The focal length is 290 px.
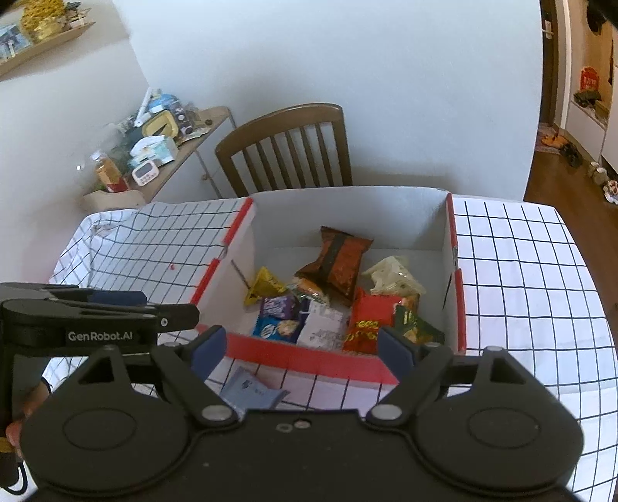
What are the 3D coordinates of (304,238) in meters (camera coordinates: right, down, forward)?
(0.000, -0.039, 0.445)

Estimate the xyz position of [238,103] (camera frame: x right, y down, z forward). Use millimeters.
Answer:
(-271, -661, 1044)

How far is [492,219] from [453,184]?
0.841 meters

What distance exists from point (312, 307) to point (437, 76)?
95.7 cm

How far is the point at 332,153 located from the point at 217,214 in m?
0.589

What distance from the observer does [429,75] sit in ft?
2.578

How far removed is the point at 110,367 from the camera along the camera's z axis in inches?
2.78

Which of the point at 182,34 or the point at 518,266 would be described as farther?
the point at 182,34

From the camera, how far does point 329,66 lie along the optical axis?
85.8cm

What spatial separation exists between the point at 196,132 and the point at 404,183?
0.888 metres

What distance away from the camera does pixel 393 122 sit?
97.6cm

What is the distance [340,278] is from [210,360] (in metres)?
0.273

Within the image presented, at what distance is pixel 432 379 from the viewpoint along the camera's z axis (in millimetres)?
69

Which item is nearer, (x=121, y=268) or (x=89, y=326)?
(x=89, y=326)

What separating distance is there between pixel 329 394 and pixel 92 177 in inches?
36.83

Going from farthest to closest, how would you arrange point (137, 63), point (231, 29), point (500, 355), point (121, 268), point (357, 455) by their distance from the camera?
point (137, 63) > point (231, 29) > point (121, 268) > point (500, 355) > point (357, 455)

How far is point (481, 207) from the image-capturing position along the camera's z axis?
0.423 metres

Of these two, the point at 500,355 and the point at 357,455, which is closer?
the point at 357,455

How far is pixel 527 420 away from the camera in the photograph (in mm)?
43

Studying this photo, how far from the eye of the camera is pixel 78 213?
0.757 meters

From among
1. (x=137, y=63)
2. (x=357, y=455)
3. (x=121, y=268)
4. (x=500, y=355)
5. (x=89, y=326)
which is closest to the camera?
(x=357, y=455)

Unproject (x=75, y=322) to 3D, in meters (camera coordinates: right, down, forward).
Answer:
(-0.106, 0.028, 0.101)

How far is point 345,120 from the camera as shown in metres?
1.020
